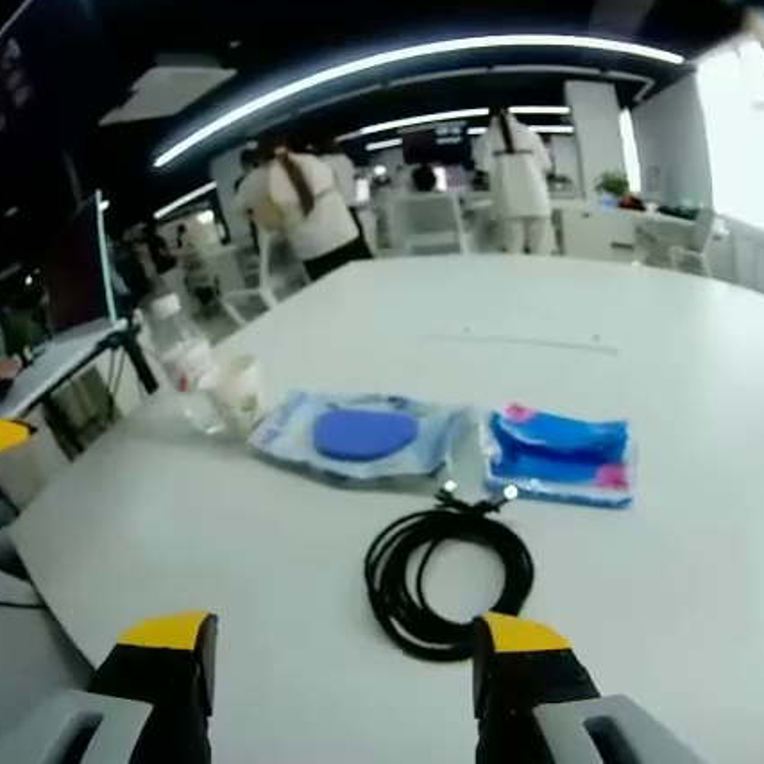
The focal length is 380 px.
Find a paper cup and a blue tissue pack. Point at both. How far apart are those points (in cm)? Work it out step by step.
Paper cup: pixel (231, 385), depth ≈ 37.7 cm
Blue tissue pack: pixel (569, 460), depth ≈ 26.7 cm
Offset in the image plane ≈ 30.6 cm
Depth offset = 37.7 − 26.7 = 11.0 cm
Straight-line distance = √(offset in the image plane² + depth offset²) = √(30.6² + 11.0²) = 32.5 cm
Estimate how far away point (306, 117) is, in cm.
331.5
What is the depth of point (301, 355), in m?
0.592
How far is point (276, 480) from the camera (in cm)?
35.6
